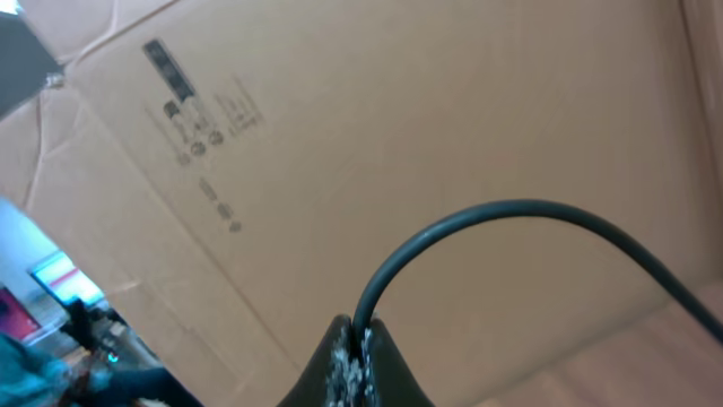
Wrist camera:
The point at <71, 215> is how far from the camera? (in m)
Answer:
0.428
distance camera the point at <216, 32>
(in m)
Answer:
0.384
Depth to the point at <434, 27>, please. (in m)
Answer:
0.405
Give me the range from the camera to the point at <340, 242>. (in m)
Answer:
0.472
How far away does the point at <112, 296> sit from the point where this was shot? (in m)
Answer:
0.465
Looking at this photo, what's the depth of the point at <272, 88>? (in m)
Answer:
0.407
Guess how far the point at <129, 270> is from the lens. (in m)
Answer:
0.456
